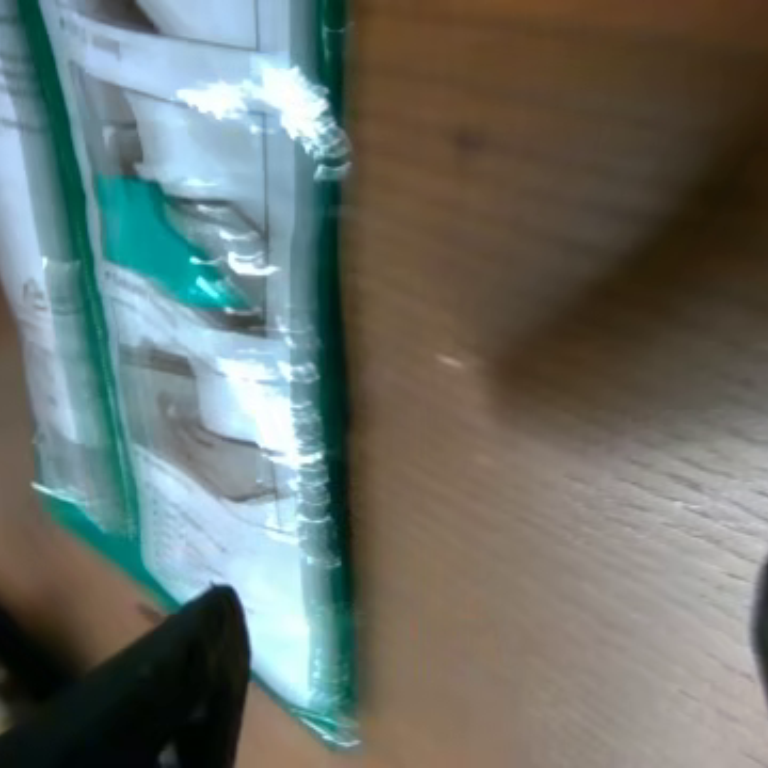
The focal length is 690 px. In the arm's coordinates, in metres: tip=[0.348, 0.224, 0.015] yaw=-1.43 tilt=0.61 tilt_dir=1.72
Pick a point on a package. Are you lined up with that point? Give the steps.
Package: at (188, 86)
Where the gripper would land if lowered straight down: (576, 541)
Gap right in the picture ≈ -0.079 m
Gap up in the picture ≈ 0.068 m
Picture right, in the arm's axes = (cos(yaw), sin(yaw)) = (cos(-1.43), sin(-1.43)) = (0.140, -0.990)
Picture up, in the arm's axes = (-sin(yaw), cos(yaw)) = (0.990, 0.140)
Move = gap right · picture right + gap up · picture up = -0.079 · (0.140, -0.990) + 0.068 · (0.990, 0.140) = (0.056, 0.088) m
Target = tip + move = (0.348, 0.224) + (0.056, 0.088) = (0.404, 0.312) m
Distance to move = √(0.056² + 0.088²) = 0.104 m
Lined up (within 0.02 m)? 0.104 ≥ 0.02, so no
